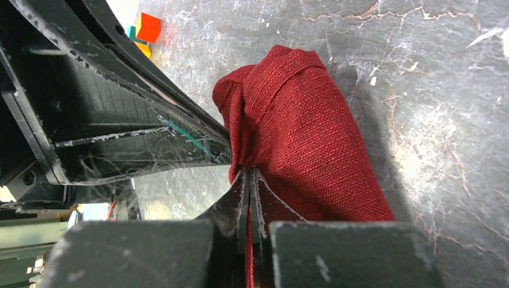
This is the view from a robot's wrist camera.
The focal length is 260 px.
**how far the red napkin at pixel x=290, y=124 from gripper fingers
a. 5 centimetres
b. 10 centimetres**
a

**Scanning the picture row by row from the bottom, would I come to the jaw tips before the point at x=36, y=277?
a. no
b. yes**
a

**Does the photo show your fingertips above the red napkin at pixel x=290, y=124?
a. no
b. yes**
a

